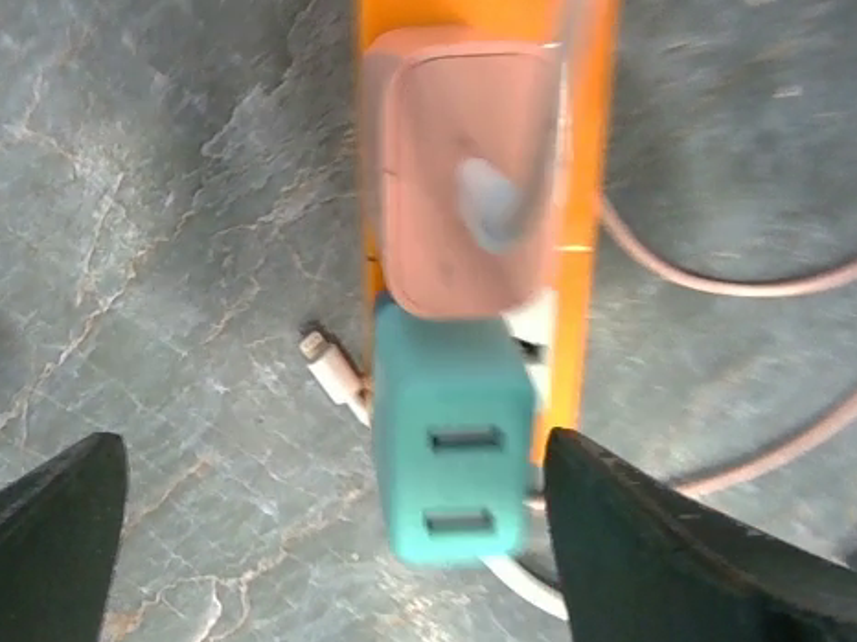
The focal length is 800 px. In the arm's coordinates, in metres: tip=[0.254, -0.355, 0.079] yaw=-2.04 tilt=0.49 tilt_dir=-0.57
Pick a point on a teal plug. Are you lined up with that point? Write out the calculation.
Teal plug: pixel (453, 385)
Spot straight below the gripper: (321, 328)
Offset right in the image ≈ 0.019 m
Offset up in the image ≈ 0.018 m (measured in the arm's xy plane; from this camera angle, the point appears below the landing spot)
Image right, in the arm's axes = (cos(yaw), sin(yaw)) = (cos(-2.04), sin(-2.04)) = (-0.452, -0.892)
Image up, in the arm's axes = (-sin(yaw), cos(yaw)) = (0.892, -0.452)
Move = offset right × image right + offset up × image up = 0.019 × (-0.452, -0.892) + 0.018 × (0.892, -0.452) = (0.007, -0.025) m
Target = tip + move = (0.254, -0.355) + (0.007, -0.025) = (0.261, -0.380) m
Distance to move = √(0.007² + (-0.025)²) = 0.026 m
Lined up (within 0.02 m)? 0.026 ≥ 0.02, so no
